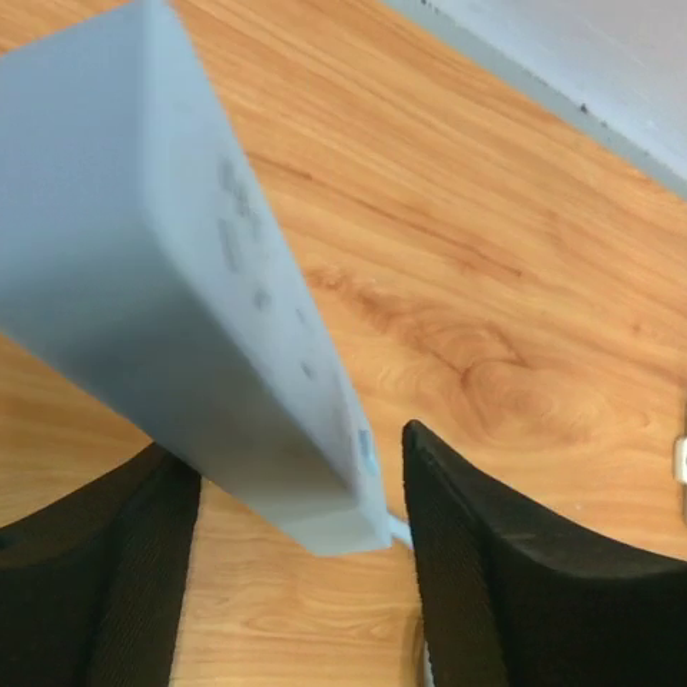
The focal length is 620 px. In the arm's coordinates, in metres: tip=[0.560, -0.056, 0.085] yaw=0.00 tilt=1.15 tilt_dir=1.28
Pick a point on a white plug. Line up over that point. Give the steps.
White plug: at (119, 258)
Spot straight below the gripper: (192, 435)
Error right in the picture ≈ -0.065 m
Error up in the picture ≈ 0.009 m
Picture right, in the arm's axes = (cos(yaw), sin(yaw)) = (cos(0.00), sin(0.00)) = (1.000, 0.000)
Picture up, in the arm's axes = (-sin(yaw), cos(yaw)) = (0.000, 1.000)
Move = error right × picture right + error up × picture up = -0.065 × (1.000, 0.000) + 0.009 × (0.000, 1.000) = (-0.065, 0.009) m
New position = tip + move = (0.560, -0.056) + (-0.065, 0.009) = (0.495, -0.047) m
Distance to move = √((-0.065)² + 0.009²) = 0.066 m
Lined up before the move (within 0.02 m)? 0.066 ≥ 0.02, so no
